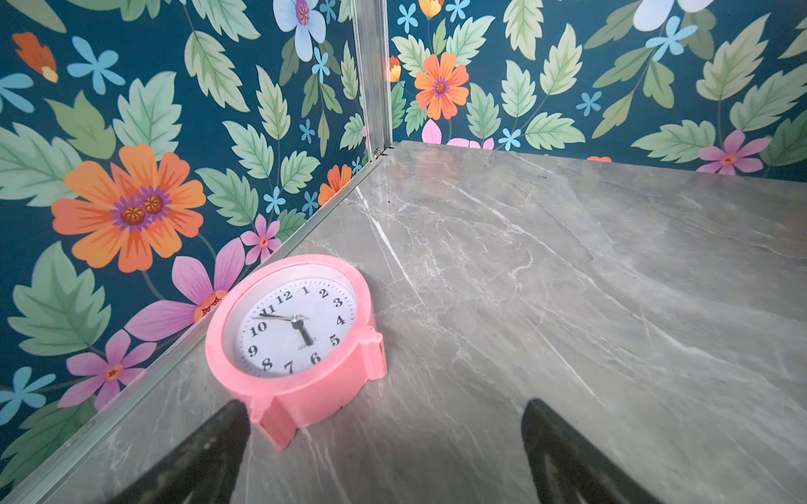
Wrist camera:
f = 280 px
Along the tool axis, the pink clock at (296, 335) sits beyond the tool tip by 0.075 metres.
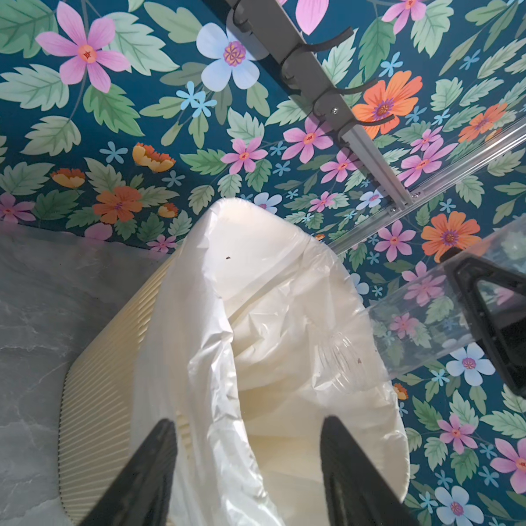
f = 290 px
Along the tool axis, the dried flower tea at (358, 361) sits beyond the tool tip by 0.191 metres.
